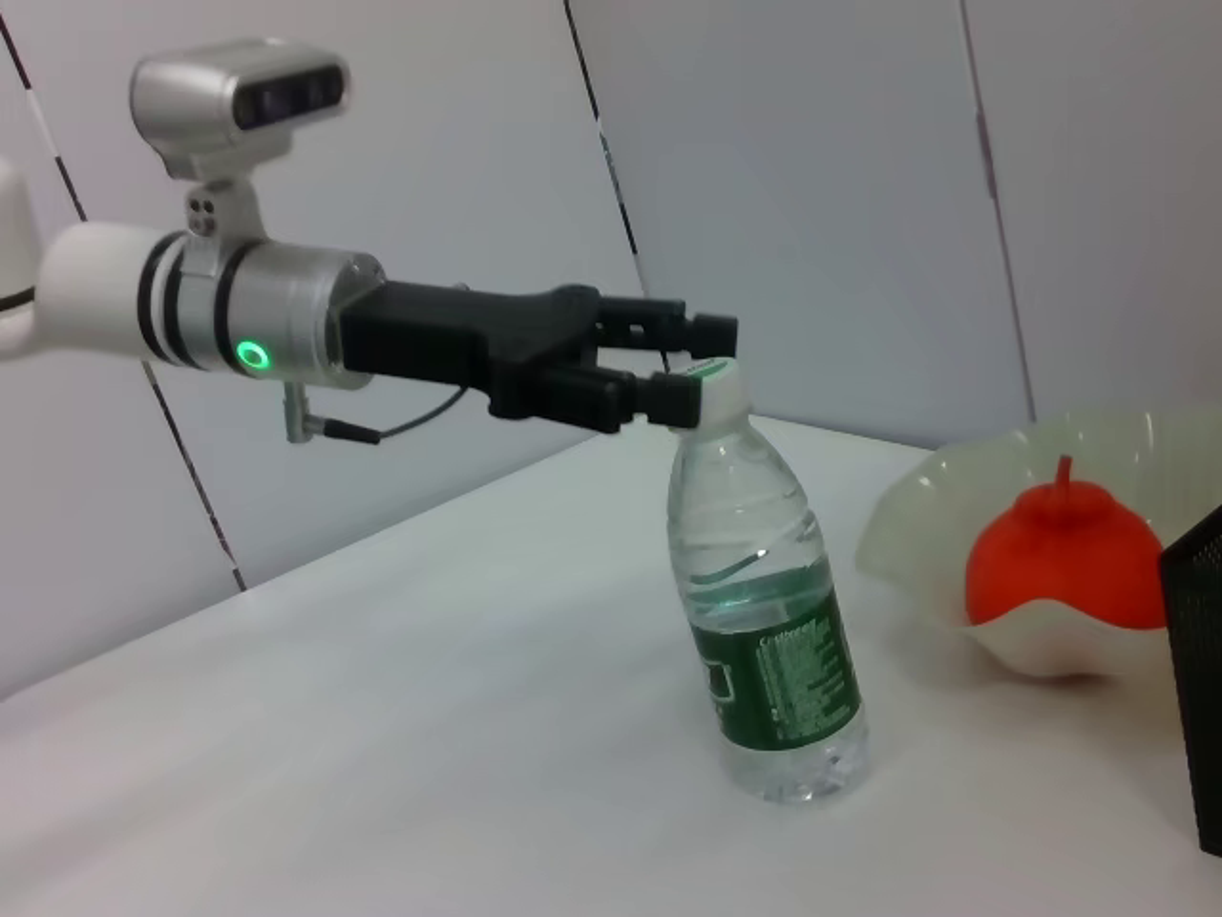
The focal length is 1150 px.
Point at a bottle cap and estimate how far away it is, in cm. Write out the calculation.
Location: (722, 390)
Opposite edges: (708, 359), (725, 425)
Size in pixels = sqrt((725 - 708)^2 + (425 - 359)^2) = 68 px
Actual size ≈ 2.6 cm
Depth = focal length * actual size / size in pixels = 1150 * 2.6 / 68 = 44.0 cm
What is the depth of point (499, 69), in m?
0.956
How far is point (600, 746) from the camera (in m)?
0.549
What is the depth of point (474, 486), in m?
1.005
